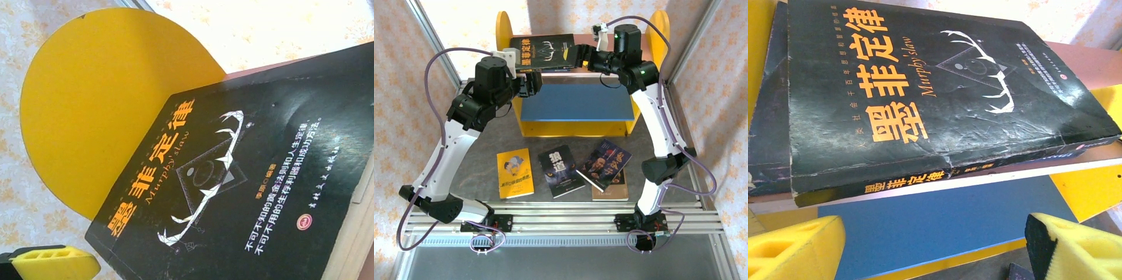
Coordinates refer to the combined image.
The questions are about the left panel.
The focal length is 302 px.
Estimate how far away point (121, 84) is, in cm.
26.2
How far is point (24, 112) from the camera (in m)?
0.227
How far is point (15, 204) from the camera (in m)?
0.595
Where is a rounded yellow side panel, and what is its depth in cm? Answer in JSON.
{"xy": [104, 108], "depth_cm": 25.7}
